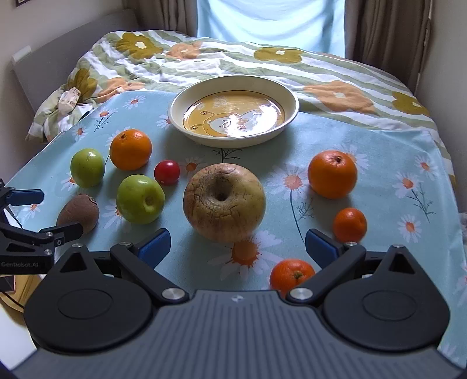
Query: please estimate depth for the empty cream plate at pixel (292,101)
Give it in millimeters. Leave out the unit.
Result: 322
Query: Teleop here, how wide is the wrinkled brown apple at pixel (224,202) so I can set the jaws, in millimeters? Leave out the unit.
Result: 71
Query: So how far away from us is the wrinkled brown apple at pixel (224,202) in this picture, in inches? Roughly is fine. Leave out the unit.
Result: 7
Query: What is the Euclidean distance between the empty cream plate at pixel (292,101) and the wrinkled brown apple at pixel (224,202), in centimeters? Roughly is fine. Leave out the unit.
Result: 23
